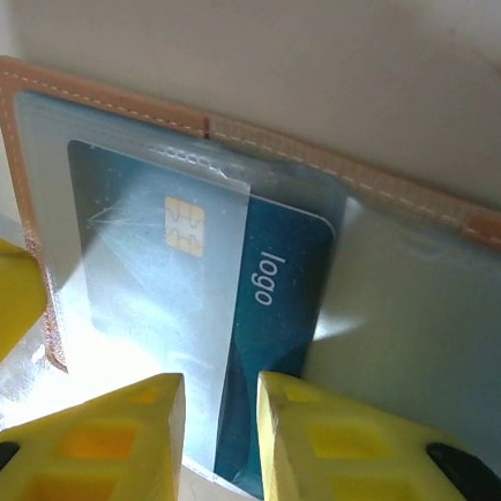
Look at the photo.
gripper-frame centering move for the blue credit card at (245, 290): Right 4 mm, up 23 mm
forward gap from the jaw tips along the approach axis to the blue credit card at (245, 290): 5 mm
